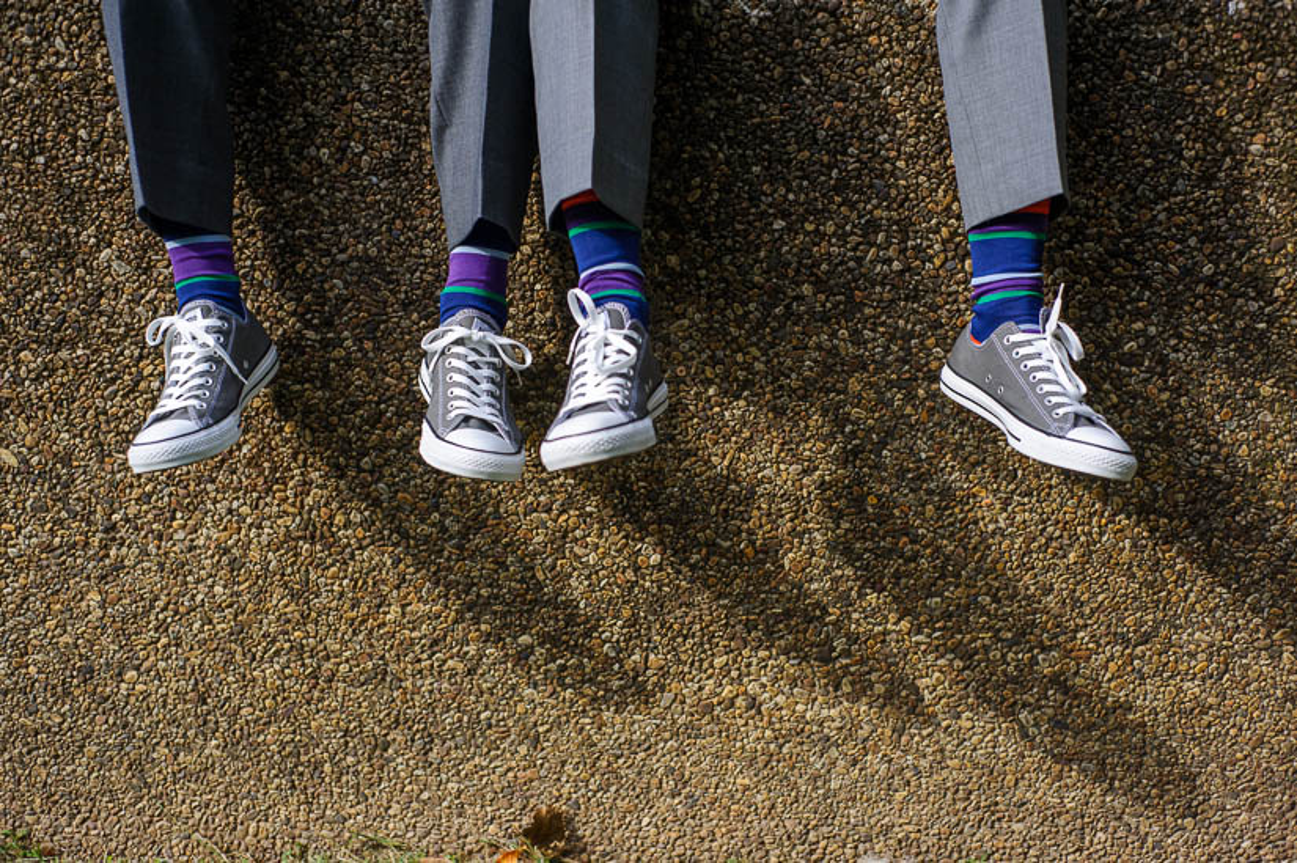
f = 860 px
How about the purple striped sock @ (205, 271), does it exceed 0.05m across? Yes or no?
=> yes
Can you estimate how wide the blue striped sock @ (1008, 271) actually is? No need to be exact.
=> around 0.08m
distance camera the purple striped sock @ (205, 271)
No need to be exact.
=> around 1.04m
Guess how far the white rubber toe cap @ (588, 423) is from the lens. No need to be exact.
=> around 0.93m
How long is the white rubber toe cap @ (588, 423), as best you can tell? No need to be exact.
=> around 0.09m
